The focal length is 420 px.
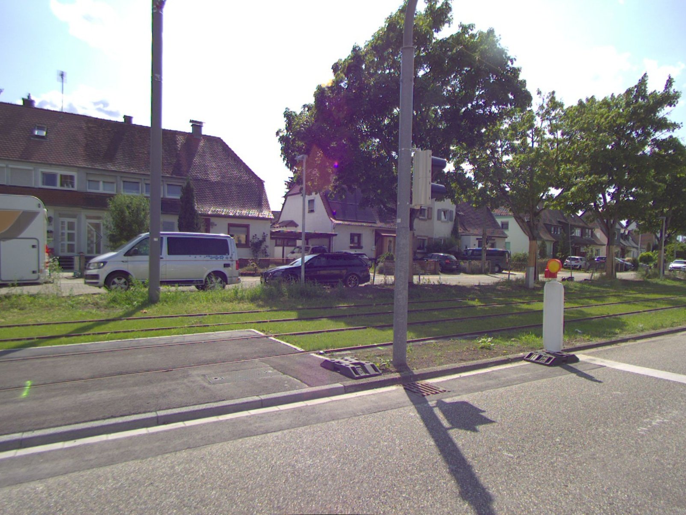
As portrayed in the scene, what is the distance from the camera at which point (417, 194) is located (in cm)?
601

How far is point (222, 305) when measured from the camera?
435 inches

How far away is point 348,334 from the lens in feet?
26.7

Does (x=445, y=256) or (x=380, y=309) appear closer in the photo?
(x=380, y=309)

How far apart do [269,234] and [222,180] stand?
6012mm

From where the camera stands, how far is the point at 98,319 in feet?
28.7

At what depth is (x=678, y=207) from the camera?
121 ft

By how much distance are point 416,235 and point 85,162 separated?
26.8 meters

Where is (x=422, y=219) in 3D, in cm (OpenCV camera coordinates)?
(724, -338, 3901)

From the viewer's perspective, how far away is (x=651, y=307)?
13.8m

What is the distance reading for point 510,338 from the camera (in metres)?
7.99

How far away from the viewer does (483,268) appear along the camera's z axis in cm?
3452

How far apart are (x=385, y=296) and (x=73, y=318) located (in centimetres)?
918

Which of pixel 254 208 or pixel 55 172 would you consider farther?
pixel 254 208

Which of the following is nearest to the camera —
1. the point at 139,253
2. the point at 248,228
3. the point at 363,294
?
the point at 139,253

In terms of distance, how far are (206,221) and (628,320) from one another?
77.4ft

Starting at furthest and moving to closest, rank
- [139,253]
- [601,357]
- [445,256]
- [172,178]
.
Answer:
[445,256] > [172,178] > [139,253] > [601,357]

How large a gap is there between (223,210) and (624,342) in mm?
24246

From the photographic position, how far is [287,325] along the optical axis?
345 inches

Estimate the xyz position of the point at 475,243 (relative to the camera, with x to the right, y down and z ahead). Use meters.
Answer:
(12.81, -1.26, 41.38)

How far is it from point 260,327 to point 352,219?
84.8ft

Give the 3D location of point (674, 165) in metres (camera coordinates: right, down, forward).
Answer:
(22.44, -5.95, 29.22)

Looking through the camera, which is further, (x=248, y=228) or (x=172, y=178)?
(x=248, y=228)
